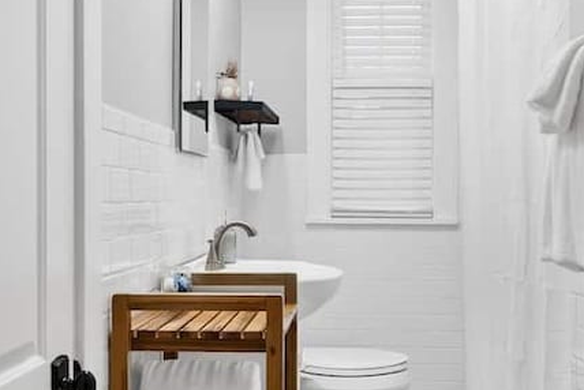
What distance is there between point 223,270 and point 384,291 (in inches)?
47.9

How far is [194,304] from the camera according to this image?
5.91 ft

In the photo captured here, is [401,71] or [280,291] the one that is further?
[401,71]

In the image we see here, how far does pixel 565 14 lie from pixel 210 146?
1.40 metres

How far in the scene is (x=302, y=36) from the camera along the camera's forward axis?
3.79 meters

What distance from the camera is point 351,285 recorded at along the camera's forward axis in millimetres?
3723

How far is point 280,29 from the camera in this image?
3.80 metres

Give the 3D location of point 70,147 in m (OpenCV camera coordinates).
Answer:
(-0.35, -0.07, 1.27)

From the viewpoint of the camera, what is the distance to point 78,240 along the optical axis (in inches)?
51.1

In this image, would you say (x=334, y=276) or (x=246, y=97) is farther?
(x=246, y=97)

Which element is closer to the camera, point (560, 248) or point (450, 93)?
point (560, 248)

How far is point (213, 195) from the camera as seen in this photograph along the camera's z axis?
3.05 metres

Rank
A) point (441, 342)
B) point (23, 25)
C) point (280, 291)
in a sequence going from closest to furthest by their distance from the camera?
point (23, 25), point (280, 291), point (441, 342)

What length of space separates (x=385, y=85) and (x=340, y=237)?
0.76m

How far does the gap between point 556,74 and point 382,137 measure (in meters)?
2.18

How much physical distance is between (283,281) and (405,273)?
4.83 ft

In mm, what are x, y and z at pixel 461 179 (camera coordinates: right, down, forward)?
(759, -70, 3485)

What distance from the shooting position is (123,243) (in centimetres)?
192

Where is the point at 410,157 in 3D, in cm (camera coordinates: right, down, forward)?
(56, -18, 372)

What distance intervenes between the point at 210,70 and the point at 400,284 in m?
1.41

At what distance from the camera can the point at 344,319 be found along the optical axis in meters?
3.72

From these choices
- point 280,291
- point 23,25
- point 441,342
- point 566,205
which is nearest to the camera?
point 23,25

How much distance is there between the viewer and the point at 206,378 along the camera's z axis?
186 cm
